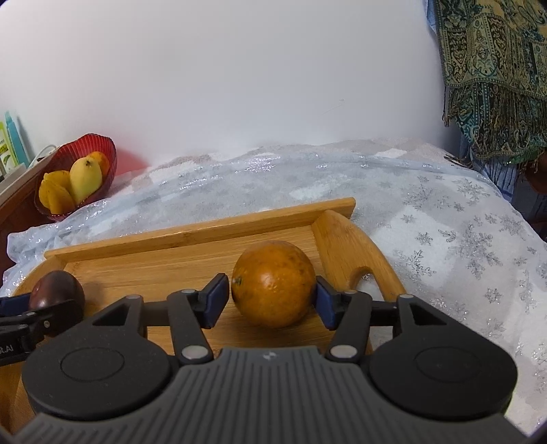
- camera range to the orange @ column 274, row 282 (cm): 12
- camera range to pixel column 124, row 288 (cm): 20
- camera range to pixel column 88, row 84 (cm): 42
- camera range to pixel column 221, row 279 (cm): 12
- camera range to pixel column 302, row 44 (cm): 40
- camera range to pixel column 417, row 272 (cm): 18
